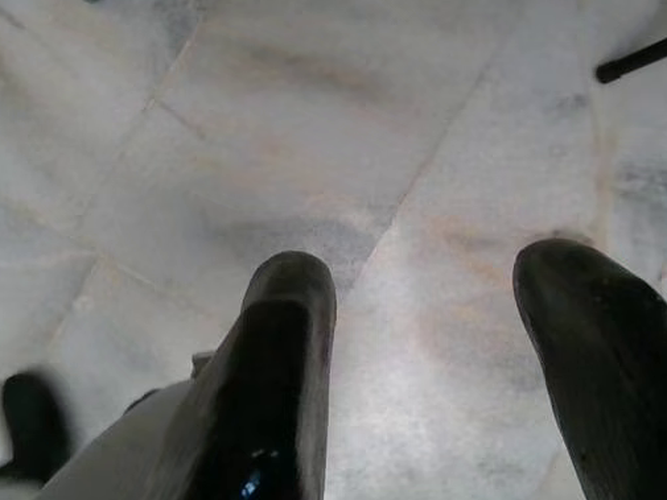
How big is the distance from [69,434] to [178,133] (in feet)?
1.248

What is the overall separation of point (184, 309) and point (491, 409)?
389 millimetres

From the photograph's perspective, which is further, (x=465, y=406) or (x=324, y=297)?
(x=465, y=406)

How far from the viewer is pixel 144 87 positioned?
658mm

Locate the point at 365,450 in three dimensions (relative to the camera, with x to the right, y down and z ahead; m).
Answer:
(0.039, 0.243, 0.639)

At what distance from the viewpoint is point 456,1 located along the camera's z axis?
2.142 feet

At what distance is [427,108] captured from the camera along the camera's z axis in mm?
650

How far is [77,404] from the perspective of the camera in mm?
647

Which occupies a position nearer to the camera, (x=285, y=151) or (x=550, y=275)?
(x=550, y=275)

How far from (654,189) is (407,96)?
33.1cm

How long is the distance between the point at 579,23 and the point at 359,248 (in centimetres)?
39.6

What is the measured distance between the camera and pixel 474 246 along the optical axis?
0.643m

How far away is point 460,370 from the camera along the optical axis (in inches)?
25.06

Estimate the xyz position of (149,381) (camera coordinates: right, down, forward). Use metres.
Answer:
(-0.216, 0.157, 0.645)

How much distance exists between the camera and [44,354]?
64.9 cm

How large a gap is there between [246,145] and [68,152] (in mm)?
213

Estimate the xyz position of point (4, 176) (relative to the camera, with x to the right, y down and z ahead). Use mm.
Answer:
(-390, -88, 658)

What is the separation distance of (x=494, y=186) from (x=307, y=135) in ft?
0.780

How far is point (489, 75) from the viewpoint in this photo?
64.9cm

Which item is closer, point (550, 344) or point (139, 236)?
point (550, 344)

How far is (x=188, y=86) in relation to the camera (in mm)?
657
